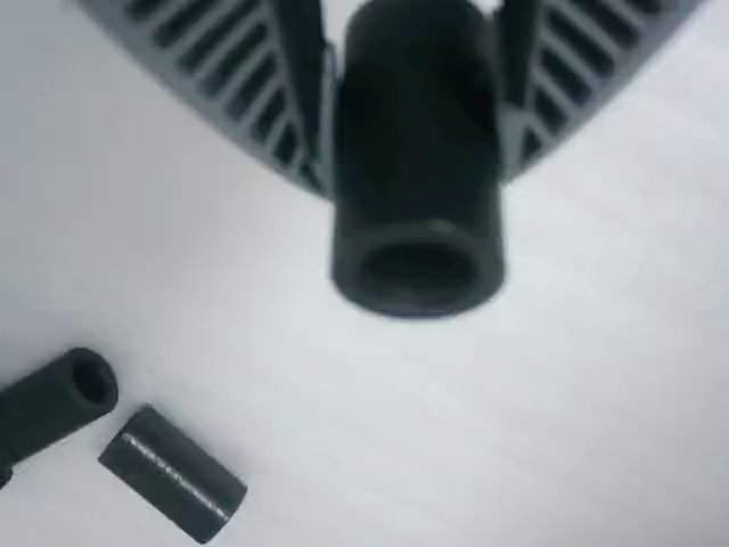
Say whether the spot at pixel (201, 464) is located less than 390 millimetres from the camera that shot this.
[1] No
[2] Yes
[2]
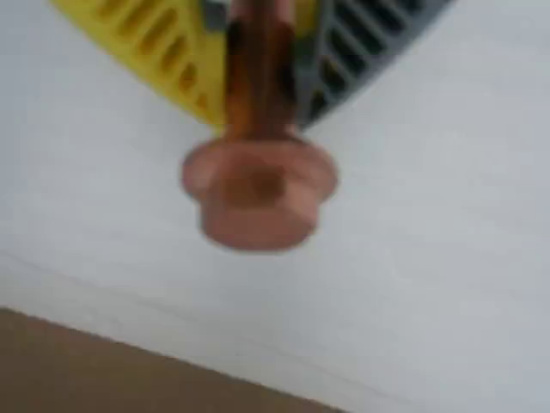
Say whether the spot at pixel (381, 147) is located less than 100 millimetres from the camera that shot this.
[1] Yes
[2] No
[2]
